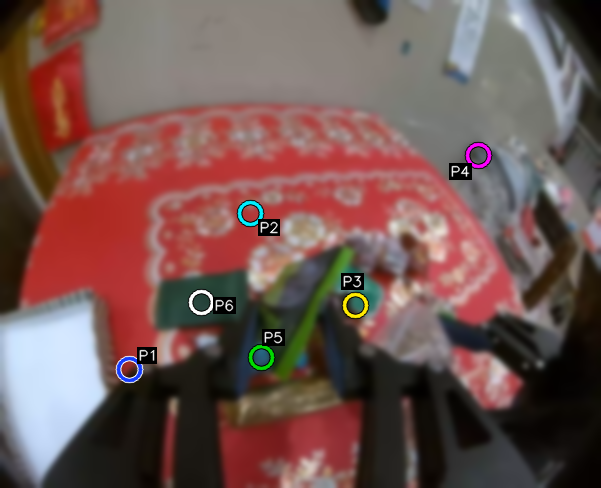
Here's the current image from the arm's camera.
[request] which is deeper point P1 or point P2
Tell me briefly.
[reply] Point P2.
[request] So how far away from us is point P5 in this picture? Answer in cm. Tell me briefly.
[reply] About 16.2 centimeters.
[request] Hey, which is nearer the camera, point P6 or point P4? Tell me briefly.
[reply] Should be point P6.
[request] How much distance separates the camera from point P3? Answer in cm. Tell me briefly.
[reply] Close to 21.9 centimeters.
